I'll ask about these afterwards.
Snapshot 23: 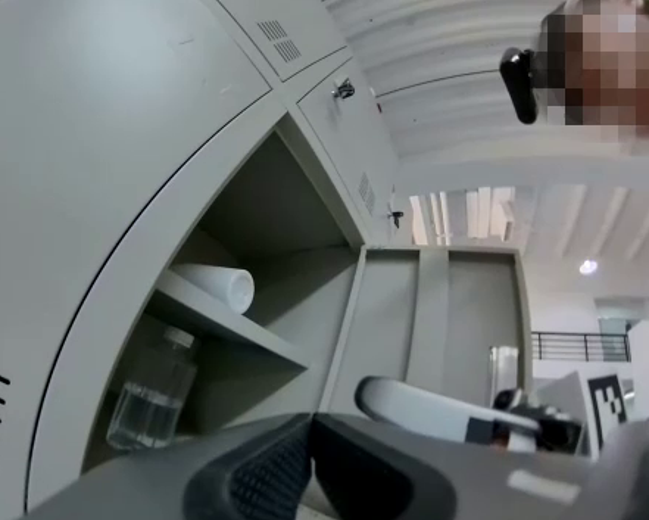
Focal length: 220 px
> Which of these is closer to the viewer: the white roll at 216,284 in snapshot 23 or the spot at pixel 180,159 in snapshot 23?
The spot at pixel 180,159 in snapshot 23.
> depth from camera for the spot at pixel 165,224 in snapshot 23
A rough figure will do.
5 in.
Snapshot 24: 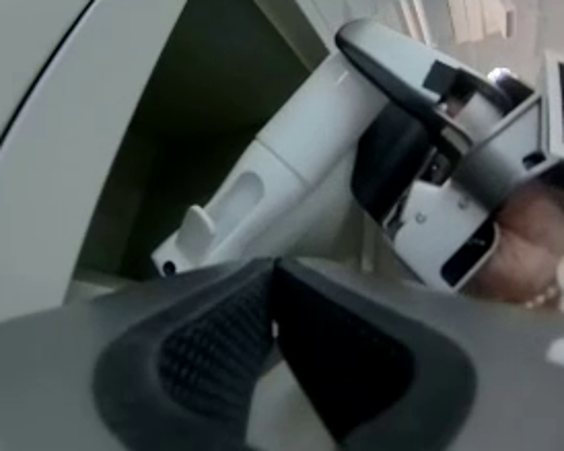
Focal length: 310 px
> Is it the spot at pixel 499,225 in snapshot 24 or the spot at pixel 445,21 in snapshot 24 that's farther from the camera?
The spot at pixel 445,21 in snapshot 24.
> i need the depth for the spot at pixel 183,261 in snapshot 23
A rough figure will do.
19 in.
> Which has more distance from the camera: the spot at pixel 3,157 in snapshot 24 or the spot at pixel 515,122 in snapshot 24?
The spot at pixel 515,122 in snapshot 24.
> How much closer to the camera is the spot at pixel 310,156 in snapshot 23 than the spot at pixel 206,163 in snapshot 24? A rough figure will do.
7 in.
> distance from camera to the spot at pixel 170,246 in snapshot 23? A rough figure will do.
5 in.
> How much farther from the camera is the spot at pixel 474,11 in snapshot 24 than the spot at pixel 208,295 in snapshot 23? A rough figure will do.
126 in.
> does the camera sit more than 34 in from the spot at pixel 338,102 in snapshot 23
No.
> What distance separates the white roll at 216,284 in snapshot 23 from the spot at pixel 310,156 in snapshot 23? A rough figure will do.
8 in.
